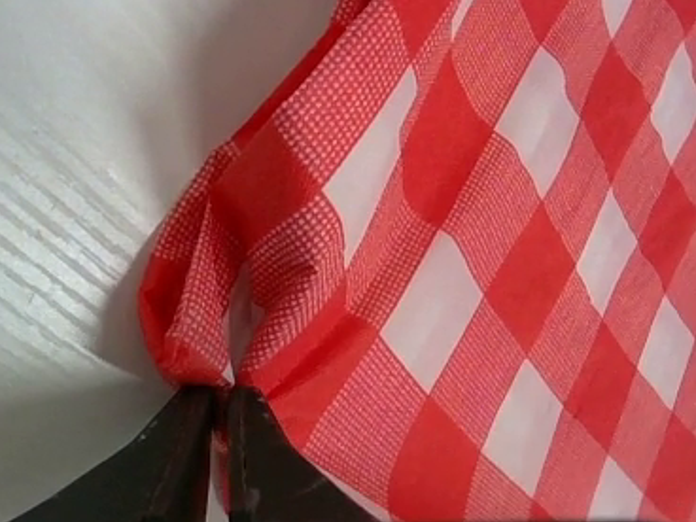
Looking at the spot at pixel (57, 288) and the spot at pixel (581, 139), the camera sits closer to the spot at pixel (57, 288).
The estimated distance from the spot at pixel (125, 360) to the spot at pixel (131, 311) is ten millimetres.
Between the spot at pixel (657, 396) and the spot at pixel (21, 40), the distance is two hundred eighteen millimetres.
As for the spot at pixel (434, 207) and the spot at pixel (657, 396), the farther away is the spot at pixel (657, 396).
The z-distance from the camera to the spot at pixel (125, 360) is one hundred thirty-nine millimetres.
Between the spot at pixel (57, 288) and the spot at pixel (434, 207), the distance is ninety-four millimetres.
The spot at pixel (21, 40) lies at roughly one hundred twenty-five millimetres from the camera.
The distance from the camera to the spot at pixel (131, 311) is one hundred thirty-nine millimetres.
